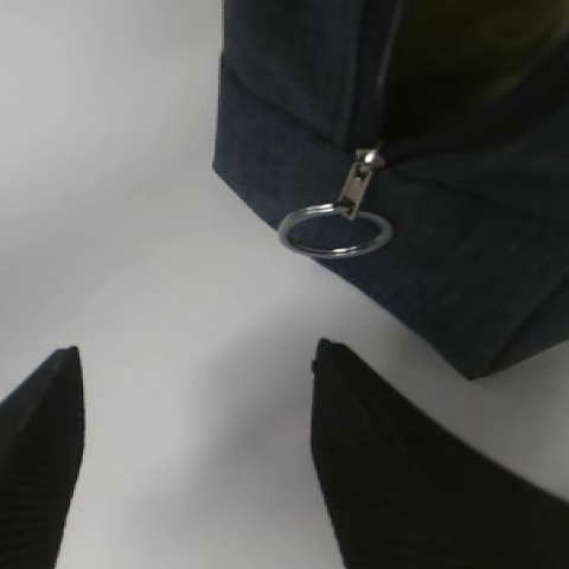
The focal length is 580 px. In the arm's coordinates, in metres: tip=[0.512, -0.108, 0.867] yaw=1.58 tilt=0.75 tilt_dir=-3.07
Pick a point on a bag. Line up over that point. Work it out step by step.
Bag: at (458, 200)
Spot straight below the gripper: (208, 415)
Error right in the picture ≈ 0.061 m
Error up in the picture ≈ 0.041 m
Picture right, in the arm's axes = (cos(yaw), sin(yaw)) = (cos(1.58), sin(1.58)) = (-0.009, 1.000)
Picture up, in the arm's axes = (-sin(yaw), cos(yaw)) = (-1.000, -0.009)
Move = error right · picture right + error up · picture up = 0.061 · (-0.009, 1.000) + 0.041 · (-1.000, -0.009) = (-0.042, 0.061) m
Goal = tip + move = (0.512, -0.108) + (-0.042, 0.061) = (0.470, -0.047) m
Length of the move = √((-0.042)² + 0.061²) = 0.074 m
Already lined up (within 0.02 m)? 0.074 ≥ 0.02, so no
